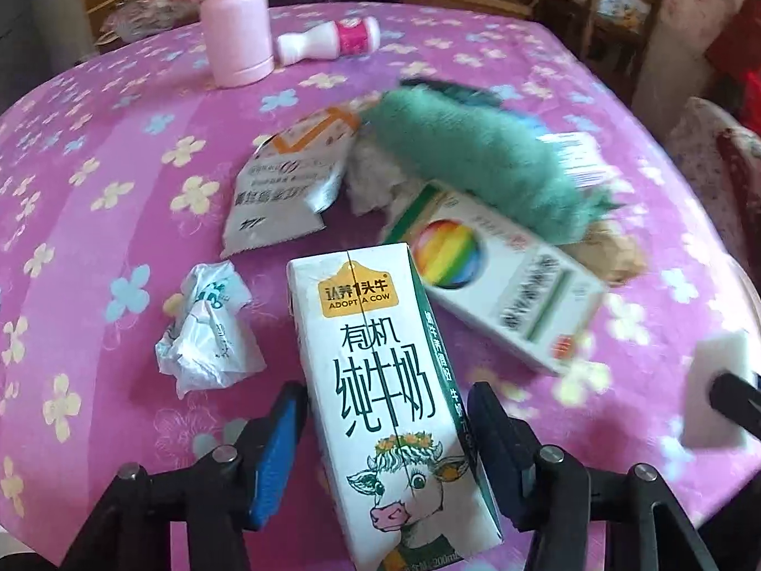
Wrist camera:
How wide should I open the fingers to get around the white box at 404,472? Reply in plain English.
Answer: I'd estimate 1.8 inches.
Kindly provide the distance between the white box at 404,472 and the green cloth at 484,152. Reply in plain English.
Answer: Roughly 5.0 inches.
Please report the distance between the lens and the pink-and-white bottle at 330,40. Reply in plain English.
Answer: The depth is 11.1 inches.
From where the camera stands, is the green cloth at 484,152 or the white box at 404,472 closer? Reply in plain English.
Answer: Looks like the white box.
